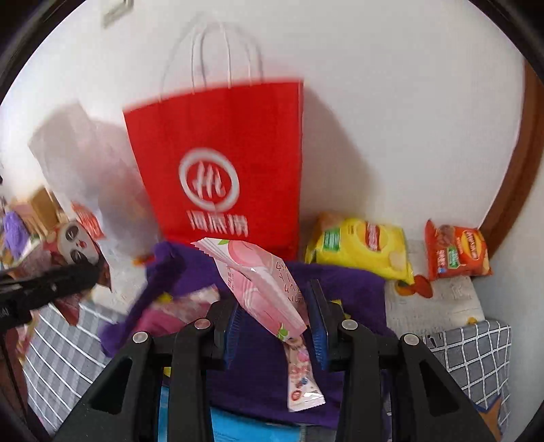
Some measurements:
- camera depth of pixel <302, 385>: 17.3 centimetres
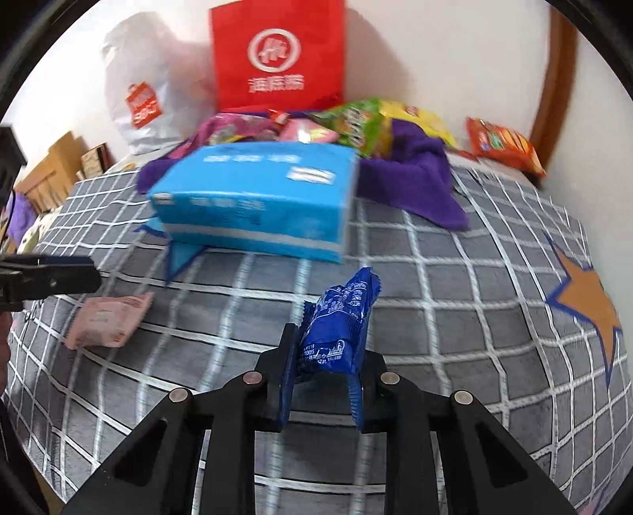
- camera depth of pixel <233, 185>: 14.4 centimetres
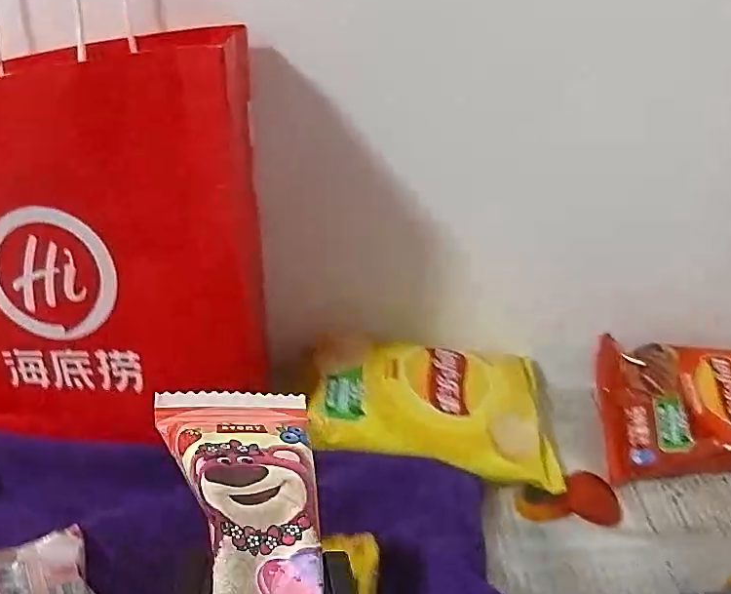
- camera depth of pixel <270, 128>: 38.0 centimetres
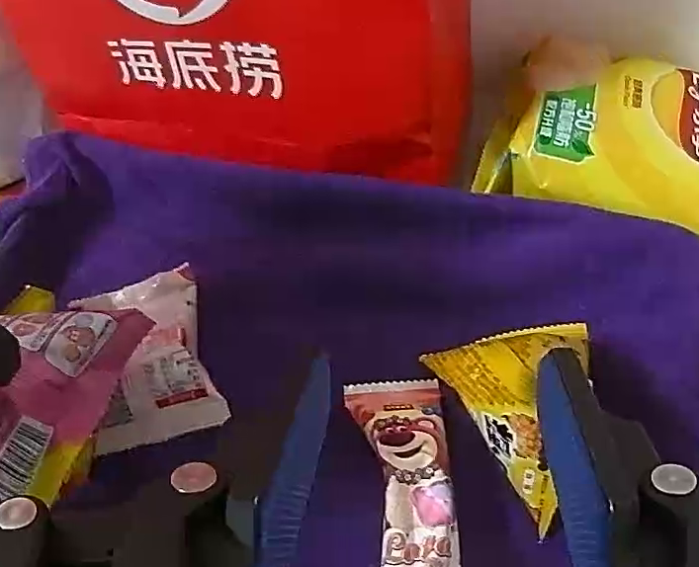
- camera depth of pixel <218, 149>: 29.7 centimetres
